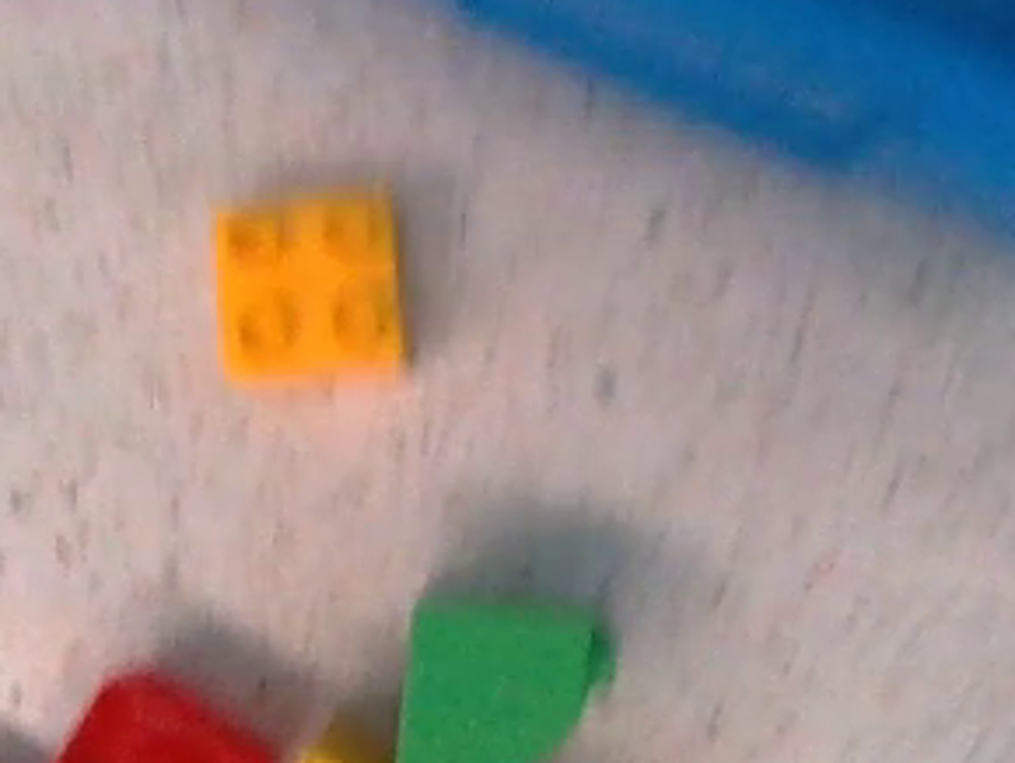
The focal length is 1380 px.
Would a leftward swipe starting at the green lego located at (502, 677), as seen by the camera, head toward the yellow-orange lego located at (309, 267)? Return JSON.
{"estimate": "yes"}

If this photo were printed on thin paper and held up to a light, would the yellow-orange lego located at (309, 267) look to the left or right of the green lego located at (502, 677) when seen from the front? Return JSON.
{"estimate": "left"}

